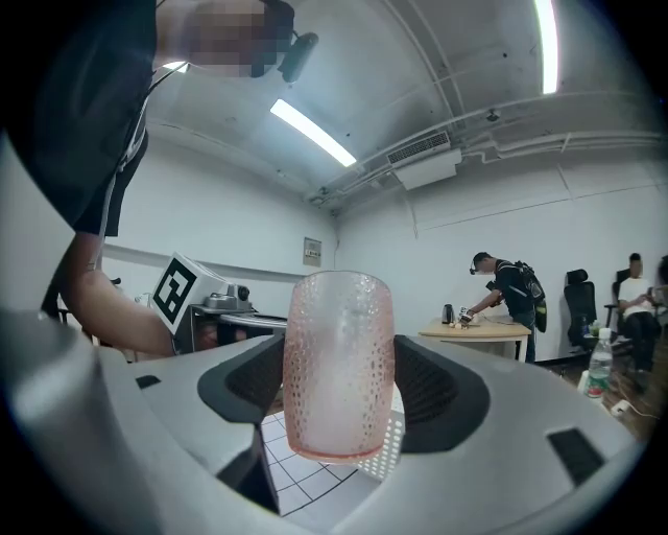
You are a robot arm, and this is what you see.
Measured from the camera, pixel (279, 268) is 2625 millimeters away.
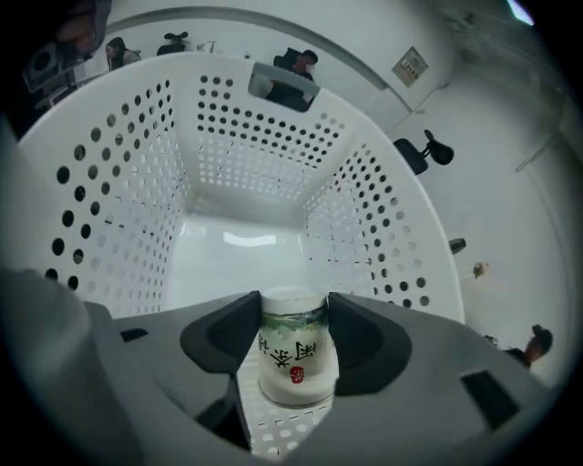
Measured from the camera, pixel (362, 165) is 168 millimeters away.
